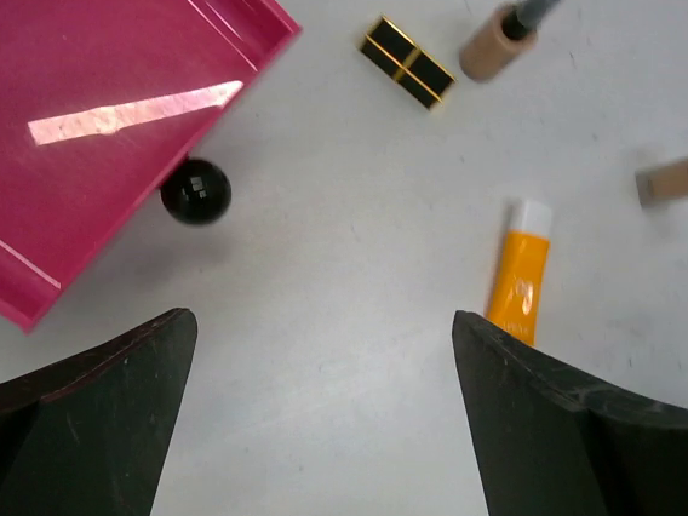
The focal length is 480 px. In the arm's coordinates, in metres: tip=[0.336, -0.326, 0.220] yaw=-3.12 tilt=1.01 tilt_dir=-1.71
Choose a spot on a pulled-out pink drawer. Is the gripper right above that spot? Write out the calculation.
Pulled-out pink drawer: pixel (81, 107)
Where the gripper would land: (266, 318)
Error right in the picture ≈ -0.094 m
Error up in the picture ≈ 0.093 m
Picture right, in the arm's axes = (cos(yaw), sin(yaw)) = (cos(-3.12), sin(-3.12)) = (-1.000, -0.022)
Picture up, in the arm's axes = (-sin(yaw), cos(yaw)) = (0.022, -1.000)
Move = error right * picture right + error up * picture up = -0.094 * (-1.000, -0.022) + 0.093 * (0.022, -1.000) = (0.096, -0.091) m
New position = tip + move = (0.336, -0.326) + (0.096, -0.091) = (0.432, -0.417) m
Distance to move = sqrt(0.096^2 + (-0.091)^2) = 0.132 m
Lined up (within 0.02 m)? 0.132 >= 0.02, so no
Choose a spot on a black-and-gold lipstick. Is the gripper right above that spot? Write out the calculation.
Black-and-gold lipstick: pixel (408, 63)
Where the gripper would land: (266, 318)
Error right in the picture ≈ 0.098 m
Error up in the picture ≈ 0.188 m
Picture right, in the arm's axes = (cos(yaw), sin(yaw)) = (cos(-3.12), sin(-3.12)) = (-1.000, -0.022)
Picture up, in the arm's axes = (-sin(yaw), cos(yaw)) = (0.022, -1.000)
Move = error right * picture right + error up * picture up = 0.098 * (-1.000, -0.022) + 0.188 * (0.022, -1.000) = (-0.094, -0.190) m
New position = tip + move = (0.336, -0.326) + (-0.094, -0.190) = (0.242, -0.516) m
Distance to move = sqrt((-0.094)^2 + (-0.190)^2) = 0.212 m
Lined up (within 0.02 m)? 0.212 >= 0.02, so no
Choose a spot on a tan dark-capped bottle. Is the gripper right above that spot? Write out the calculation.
Tan dark-capped bottle: pixel (499, 39)
Where the gripper would land: (266, 318)
Error right in the picture ≈ 0.154 m
Error up in the picture ≈ 0.197 m
Picture right, in the arm's axes = (cos(yaw), sin(yaw)) = (cos(-3.12), sin(-3.12)) = (-1.000, -0.022)
Picture up, in the arm's axes = (-sin(yaw), cos(yaw)) = (0.022, -1.000)
Move = error right * picture right + error up * picture up = 0.154 * (-1.000, -0.022) + 0.197 * (0.022, -1.000) = (-0.150, -0.200) m
New position = tip + move = (0.336, -0.326) + (-0.150, -0.200) = (0.186, -0.526) m
Distance to move = sqrt((-0.150)^2 + (-0.200)^2) = 0.250 m
Lined up (within 0.02 m)? 0.250 >= 0.02, so no
